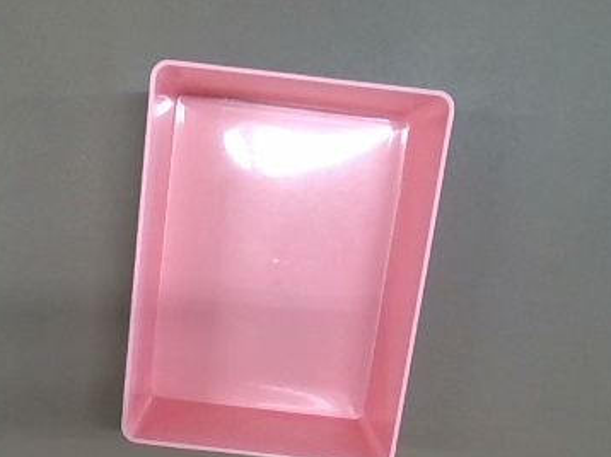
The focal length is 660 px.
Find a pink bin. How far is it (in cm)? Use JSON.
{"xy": [290, 188], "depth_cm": 62.9}
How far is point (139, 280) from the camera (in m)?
0.562
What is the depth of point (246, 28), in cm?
59.8
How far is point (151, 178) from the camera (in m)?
0.557
